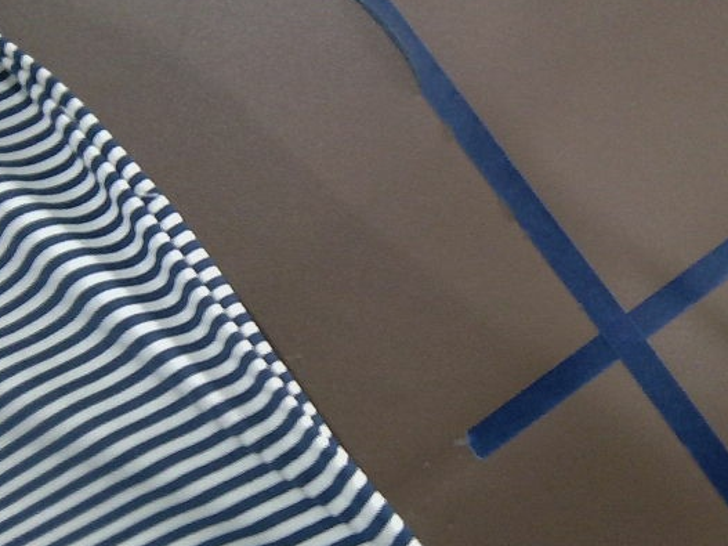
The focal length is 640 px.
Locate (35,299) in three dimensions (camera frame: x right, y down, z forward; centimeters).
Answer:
(-9.5, 0.8, 18.7)

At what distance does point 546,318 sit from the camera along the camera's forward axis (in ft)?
0.66

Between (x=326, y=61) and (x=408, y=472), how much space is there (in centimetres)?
13.6

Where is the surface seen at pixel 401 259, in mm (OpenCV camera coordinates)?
(12, -4, 206)

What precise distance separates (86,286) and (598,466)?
0.541 ft

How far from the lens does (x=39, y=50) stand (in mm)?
217

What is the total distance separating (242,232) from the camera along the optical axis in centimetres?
21.0

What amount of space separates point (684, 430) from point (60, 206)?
20.5 centimetres

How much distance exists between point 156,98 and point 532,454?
0.552ft

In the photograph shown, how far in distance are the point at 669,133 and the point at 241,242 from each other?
142 mm

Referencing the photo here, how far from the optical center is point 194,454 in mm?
170

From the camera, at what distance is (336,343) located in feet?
0.68

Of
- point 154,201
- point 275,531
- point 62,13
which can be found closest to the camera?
point 275,531

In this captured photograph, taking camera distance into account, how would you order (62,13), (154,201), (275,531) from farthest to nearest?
1. (62,13)
2. (154,201)
3. (275,531)

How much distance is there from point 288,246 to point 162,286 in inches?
1.66

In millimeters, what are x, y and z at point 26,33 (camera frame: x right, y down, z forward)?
(-113, -80, 218)

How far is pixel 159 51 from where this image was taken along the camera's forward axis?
214mm

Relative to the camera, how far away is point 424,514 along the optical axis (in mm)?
202

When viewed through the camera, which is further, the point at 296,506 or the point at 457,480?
the point at 457,480

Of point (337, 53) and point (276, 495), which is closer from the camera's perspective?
point (276, 495)

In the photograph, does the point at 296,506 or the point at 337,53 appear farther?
the point at 337,53

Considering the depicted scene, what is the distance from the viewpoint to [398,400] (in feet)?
0.67

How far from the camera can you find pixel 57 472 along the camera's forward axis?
172mm
